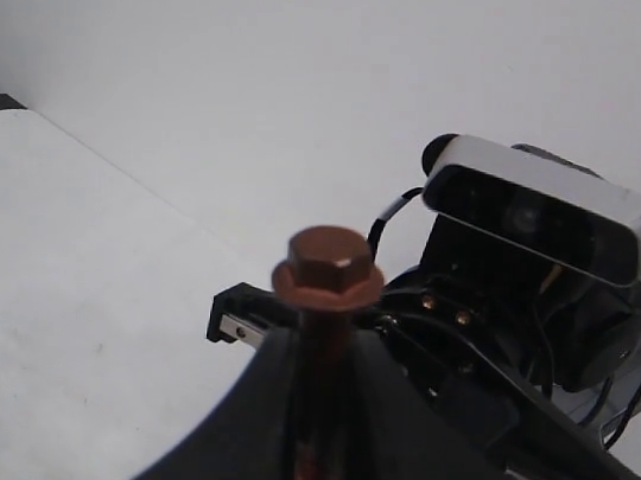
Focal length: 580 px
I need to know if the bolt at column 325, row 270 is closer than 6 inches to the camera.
yes

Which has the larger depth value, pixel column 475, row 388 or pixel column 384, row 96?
pixel column 384, row 96

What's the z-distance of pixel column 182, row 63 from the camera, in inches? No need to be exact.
28

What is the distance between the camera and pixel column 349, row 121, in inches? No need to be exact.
27

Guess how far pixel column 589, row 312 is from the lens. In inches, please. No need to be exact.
10

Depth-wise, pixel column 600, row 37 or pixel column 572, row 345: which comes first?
pixel column 572, row 345

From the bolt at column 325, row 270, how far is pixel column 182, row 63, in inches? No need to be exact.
27

